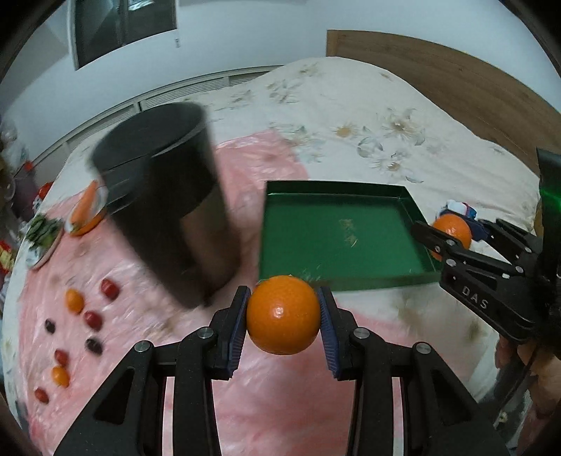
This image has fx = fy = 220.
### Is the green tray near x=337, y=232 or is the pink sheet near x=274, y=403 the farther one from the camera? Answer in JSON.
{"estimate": "green tray"}

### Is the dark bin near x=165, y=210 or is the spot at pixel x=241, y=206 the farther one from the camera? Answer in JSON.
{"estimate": "spot at pixel x=241, y=206"}

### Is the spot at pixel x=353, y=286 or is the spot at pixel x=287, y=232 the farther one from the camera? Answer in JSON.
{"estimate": "spot at pixel x=287, y=232"}

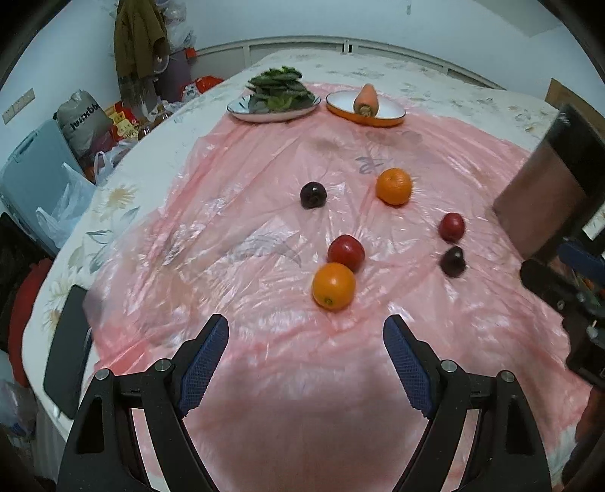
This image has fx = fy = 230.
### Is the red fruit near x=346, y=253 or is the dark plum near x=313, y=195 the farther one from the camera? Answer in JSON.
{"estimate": "dark plum"}

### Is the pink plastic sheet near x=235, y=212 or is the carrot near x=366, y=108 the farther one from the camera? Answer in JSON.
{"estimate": "carrot"}

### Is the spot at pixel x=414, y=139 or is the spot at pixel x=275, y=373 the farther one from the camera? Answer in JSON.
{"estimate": "spot at pixel x=414, y=139"}

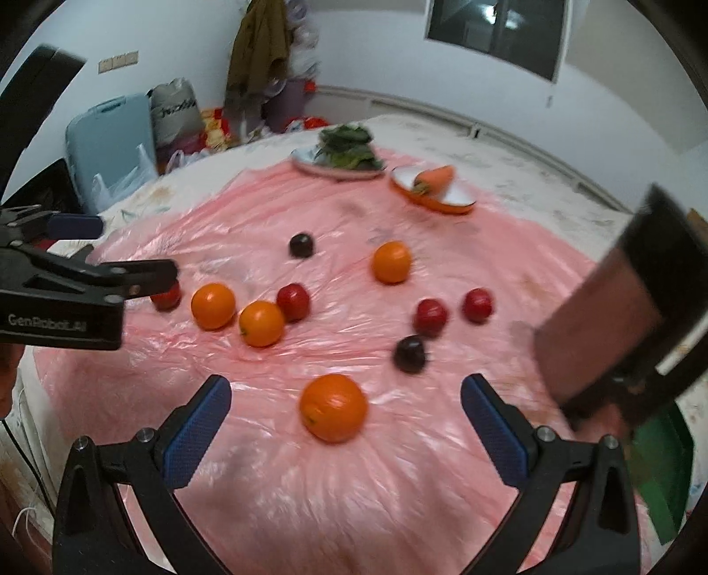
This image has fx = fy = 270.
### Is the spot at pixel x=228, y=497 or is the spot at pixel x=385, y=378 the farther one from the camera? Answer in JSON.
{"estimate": "spot at pixel x=385, y=378"}

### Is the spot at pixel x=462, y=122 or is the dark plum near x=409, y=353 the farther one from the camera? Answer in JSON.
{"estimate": "spot at pixel x=462, y=122"}

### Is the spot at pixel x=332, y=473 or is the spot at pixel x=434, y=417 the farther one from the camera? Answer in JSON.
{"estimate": "spot at pixel x=434, y=417"}

